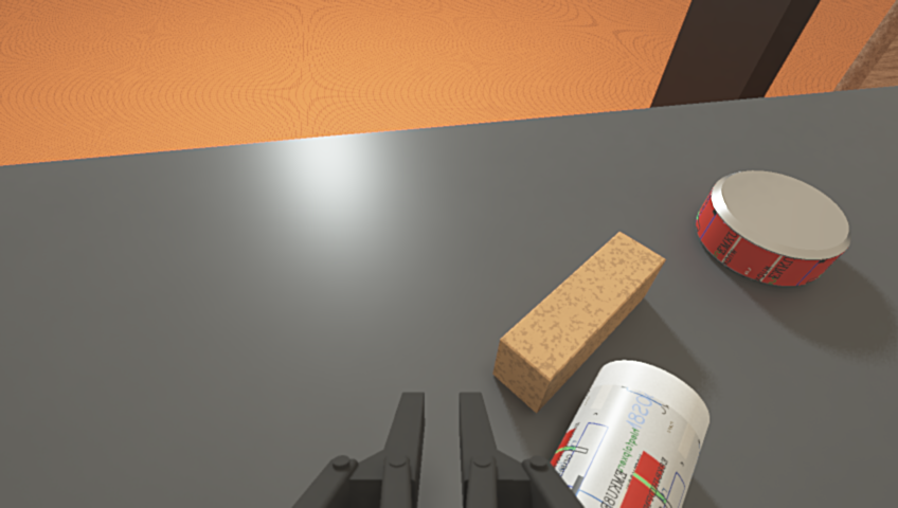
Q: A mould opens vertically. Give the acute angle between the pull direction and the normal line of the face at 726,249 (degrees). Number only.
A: 90
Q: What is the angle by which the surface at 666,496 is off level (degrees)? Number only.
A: 38
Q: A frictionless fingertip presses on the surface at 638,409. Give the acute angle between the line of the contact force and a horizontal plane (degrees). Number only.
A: 77
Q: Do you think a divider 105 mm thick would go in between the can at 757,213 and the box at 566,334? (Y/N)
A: N
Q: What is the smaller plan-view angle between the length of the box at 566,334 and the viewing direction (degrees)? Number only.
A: 44
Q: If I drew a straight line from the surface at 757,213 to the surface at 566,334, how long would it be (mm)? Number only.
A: 172
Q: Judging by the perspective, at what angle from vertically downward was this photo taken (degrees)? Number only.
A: 42
